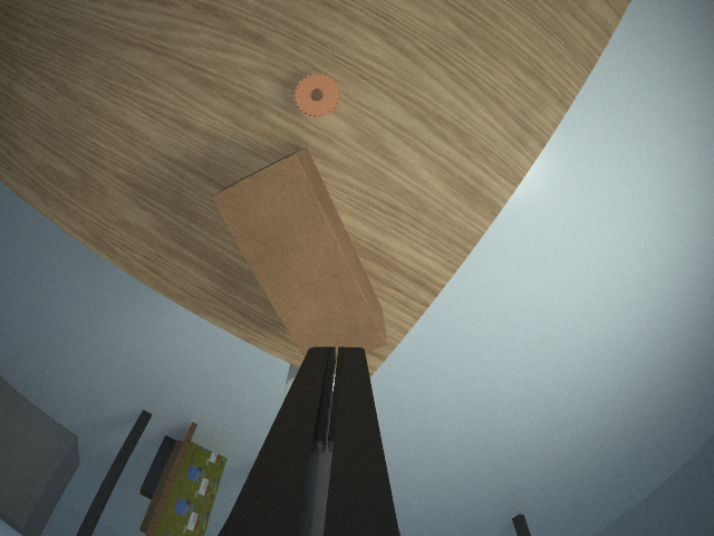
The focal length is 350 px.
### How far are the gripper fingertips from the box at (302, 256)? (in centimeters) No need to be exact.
It's 24 centimeters.

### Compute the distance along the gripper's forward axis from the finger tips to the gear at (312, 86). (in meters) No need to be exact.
About 0.30 meters, forward only.

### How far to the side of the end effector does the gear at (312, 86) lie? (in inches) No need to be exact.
Looks like 2 inches left.

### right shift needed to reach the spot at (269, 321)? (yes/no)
No

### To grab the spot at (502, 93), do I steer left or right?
The spot at (502, 93)? right.

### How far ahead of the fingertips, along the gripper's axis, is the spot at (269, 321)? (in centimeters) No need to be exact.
The spot at (269, 321): 31 centimeters.

